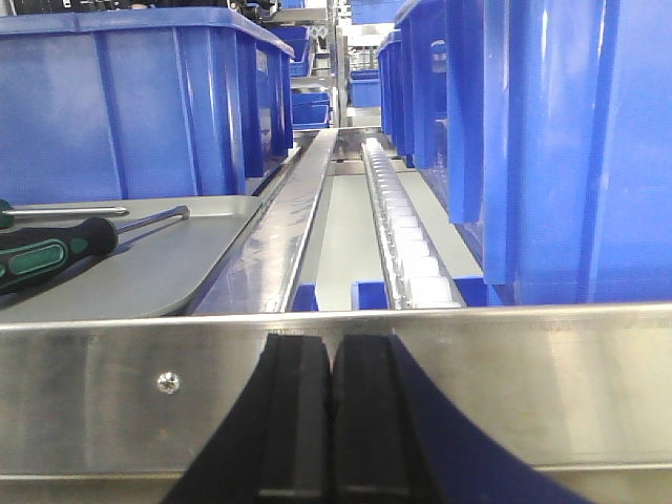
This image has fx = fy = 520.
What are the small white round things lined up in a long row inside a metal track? Rollers
distance from the spot at pixel (590, 371) to the screwdriver at (47, 253)? 0.264 meters
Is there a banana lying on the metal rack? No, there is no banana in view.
Answer this for the image: the spot at pixel (665, 328) closer to the camera than the spot at pixel (320, 479)? (Y/N) N
Determine whether the screwdriver at (47, 253) or the spot at pixel (521, 217) is closer to the camera. the spot at pixel (521, 217)
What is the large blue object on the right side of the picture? A plastic bin
Given the spot at pixel (287, 86) and the spot at pixel (590, 371), return the one farther from the camera. the spot at pixel (287, 86)
